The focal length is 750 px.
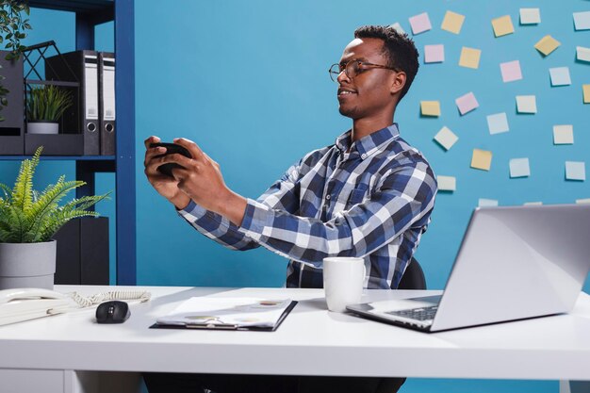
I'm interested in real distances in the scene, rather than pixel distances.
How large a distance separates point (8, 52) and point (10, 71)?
0.19 feet

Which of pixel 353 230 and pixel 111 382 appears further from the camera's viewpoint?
pixel 353 230

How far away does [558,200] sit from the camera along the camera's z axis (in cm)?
288

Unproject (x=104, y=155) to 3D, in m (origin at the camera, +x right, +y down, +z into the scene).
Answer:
(-0.58, -0.12, 2.29)

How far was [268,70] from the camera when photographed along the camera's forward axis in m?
2.88

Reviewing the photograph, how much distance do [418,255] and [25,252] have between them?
1734 mm

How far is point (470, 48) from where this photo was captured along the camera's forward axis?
287cm

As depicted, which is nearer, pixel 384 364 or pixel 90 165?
pixel 384 364

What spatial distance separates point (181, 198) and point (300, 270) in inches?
16.6

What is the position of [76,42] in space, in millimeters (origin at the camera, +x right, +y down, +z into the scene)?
(-720, -507, 2475)

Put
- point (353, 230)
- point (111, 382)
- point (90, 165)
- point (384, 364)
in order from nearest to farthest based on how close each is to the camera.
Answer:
point (384, 364) < point (111, 382) < point (353, 230) < point (90, 165)

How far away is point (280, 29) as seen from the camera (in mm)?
2881

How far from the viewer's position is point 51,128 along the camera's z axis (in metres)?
2.26

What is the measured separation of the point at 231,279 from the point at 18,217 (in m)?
1.49

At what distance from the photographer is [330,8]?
2873 millimetres

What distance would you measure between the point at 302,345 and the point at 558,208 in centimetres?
46

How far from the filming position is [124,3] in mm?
2219

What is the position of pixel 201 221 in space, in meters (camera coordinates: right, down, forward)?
(-0.22, 0.06, 1.76)

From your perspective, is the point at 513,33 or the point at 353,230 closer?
the point at 353,230

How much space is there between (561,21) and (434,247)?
991mm

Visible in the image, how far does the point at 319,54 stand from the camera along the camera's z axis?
2873 mm

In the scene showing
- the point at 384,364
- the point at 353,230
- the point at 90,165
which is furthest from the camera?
the point at 90,165

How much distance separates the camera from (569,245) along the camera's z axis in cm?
127
